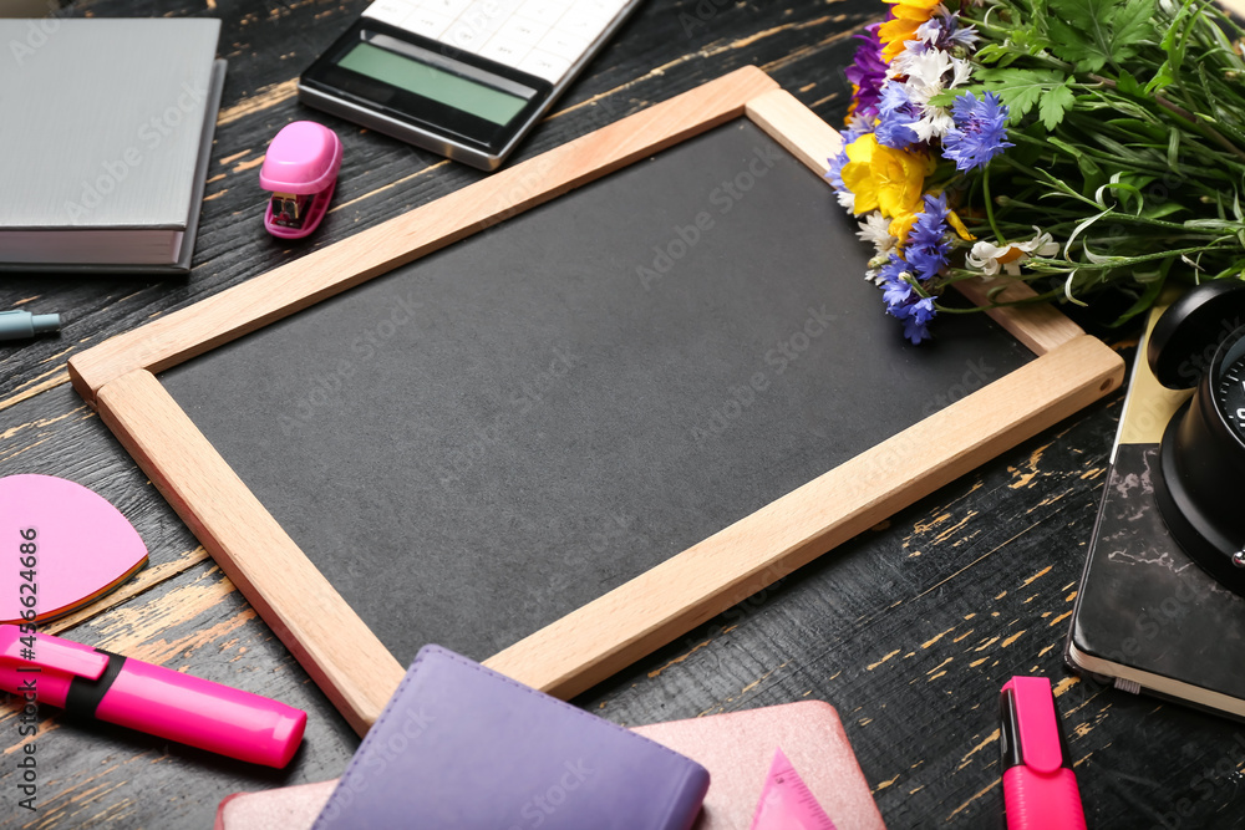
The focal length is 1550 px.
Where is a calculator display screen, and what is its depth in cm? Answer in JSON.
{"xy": [432, 82], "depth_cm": 72.9}
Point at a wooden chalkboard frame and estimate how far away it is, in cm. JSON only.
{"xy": [638, 597], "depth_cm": 57.4}
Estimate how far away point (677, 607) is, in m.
0.572
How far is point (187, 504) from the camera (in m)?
0.588
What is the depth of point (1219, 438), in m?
0.568
